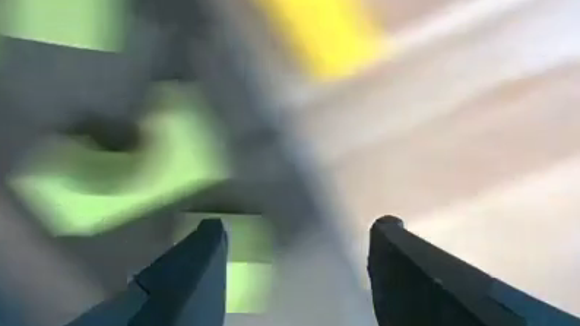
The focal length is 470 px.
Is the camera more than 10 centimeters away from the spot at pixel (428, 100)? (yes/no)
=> yes
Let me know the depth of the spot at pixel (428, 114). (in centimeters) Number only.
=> 20
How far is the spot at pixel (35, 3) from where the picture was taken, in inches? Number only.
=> 6
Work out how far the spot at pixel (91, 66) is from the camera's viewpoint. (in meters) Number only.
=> 0.17
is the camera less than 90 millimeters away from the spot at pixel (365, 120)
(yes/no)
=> no
